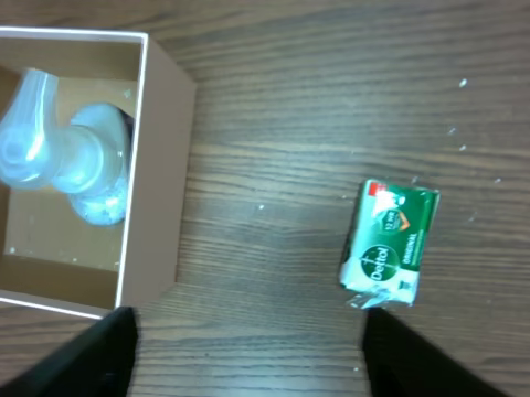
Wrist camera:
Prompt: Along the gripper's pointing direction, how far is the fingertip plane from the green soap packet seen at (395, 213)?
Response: 16.7 centimetres

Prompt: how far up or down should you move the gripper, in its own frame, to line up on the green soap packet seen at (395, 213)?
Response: 5.1 centimetres down

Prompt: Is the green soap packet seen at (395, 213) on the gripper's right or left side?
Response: right

